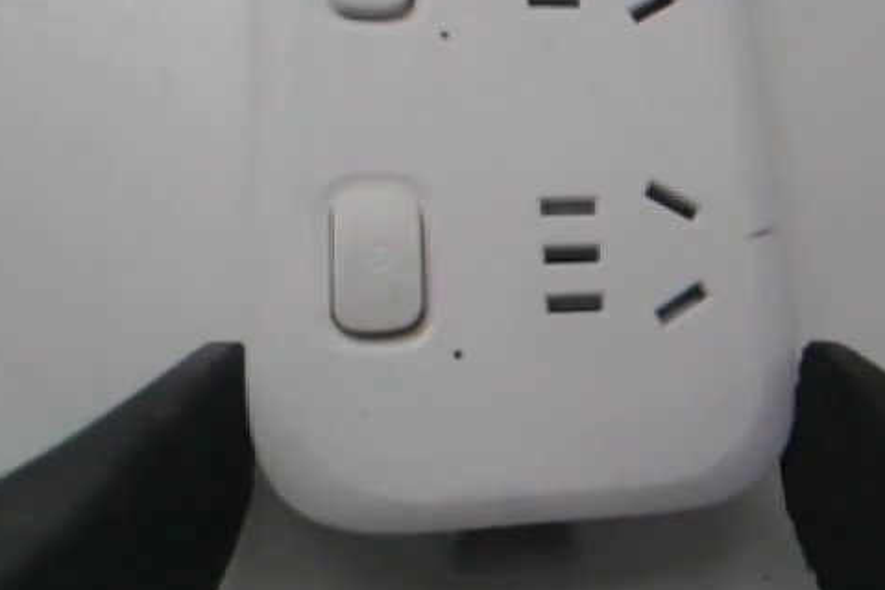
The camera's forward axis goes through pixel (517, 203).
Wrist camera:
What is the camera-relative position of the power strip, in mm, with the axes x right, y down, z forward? (0, 15, 113)
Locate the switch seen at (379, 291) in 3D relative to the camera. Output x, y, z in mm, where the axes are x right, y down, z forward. (-17, 11, 111)
